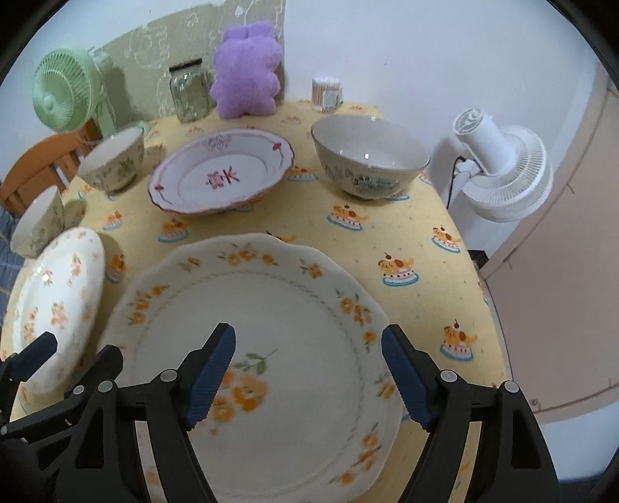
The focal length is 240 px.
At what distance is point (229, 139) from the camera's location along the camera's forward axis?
0.291 meters

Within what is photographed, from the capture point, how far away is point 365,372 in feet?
0.456

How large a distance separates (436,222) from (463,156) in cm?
37.1

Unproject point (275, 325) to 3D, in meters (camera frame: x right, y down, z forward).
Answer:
(-0.024, 0.044, 0.168)

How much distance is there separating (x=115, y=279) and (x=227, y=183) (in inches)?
6.69

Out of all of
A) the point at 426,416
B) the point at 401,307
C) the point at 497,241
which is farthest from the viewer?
the point at 497,241

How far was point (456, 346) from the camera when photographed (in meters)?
0.168

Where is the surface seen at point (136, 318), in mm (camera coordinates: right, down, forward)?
(-133, 41, 148)

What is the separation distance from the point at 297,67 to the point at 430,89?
13.05 inches

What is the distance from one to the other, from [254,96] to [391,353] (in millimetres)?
451

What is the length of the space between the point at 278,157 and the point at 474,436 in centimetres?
34.8

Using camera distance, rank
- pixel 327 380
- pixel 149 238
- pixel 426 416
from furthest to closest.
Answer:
pixel 149 238 > pixel 327 380 > pixel 426 416

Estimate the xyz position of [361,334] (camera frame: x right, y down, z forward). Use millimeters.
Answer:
(36, 46, 151)

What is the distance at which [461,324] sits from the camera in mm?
179

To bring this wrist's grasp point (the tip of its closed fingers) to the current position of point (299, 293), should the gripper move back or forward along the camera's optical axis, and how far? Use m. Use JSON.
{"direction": "forward", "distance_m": 0.046}

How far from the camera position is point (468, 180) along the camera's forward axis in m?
0.470

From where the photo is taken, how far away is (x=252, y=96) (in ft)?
1.146

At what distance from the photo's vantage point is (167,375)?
0.068 m

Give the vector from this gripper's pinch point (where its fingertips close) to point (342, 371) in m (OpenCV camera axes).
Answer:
(0.022, 0.034, 0.016)

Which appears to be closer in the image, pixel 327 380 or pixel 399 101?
pixel 327 380

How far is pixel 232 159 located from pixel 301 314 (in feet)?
0.769

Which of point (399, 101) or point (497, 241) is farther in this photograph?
point (497, 241)

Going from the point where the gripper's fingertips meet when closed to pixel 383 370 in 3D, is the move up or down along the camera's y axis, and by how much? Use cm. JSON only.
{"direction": "down", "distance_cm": 2.9}

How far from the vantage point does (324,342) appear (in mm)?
159

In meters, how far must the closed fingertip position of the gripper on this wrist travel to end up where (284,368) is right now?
0.045

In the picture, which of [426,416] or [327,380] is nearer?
[426,416]

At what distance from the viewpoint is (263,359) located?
15.6cm
